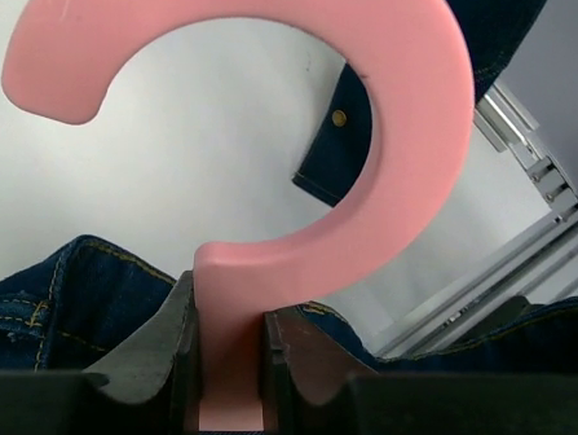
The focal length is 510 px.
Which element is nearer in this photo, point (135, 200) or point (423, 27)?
point (423, 27)

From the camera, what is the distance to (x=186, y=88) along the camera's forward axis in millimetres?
546

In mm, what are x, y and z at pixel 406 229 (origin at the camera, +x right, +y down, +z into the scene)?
(22, 2, 99)

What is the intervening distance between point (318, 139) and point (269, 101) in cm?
7.4

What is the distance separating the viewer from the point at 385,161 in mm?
91

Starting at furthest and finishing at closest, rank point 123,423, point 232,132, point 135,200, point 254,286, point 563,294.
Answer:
point 563,294 > point 232,132 > point 135,200 > point 254,286 > point 123,423

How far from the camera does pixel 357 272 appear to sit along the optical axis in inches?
4.13

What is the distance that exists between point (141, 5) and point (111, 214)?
1.452ft

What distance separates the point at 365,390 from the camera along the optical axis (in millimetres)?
39

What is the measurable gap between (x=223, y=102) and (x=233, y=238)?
15.4cm

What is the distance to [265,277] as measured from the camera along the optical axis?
10.8cm

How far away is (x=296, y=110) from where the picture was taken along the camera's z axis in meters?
0.578

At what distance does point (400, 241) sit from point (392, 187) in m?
0.012

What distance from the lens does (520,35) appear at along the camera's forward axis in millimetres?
374

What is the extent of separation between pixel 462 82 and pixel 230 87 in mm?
504

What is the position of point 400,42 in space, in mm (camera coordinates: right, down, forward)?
(17, -27, 78)

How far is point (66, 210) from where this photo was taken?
0.474m

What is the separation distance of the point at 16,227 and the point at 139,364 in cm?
44.3

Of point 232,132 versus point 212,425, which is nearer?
point 212,425

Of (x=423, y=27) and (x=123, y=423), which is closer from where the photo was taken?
(x=123, y=423)

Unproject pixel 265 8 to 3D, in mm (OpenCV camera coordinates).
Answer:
(-4, -31, 75)

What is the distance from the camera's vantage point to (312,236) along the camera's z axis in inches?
4.13

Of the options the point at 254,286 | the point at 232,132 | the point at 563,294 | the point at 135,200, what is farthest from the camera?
the point at 563,294
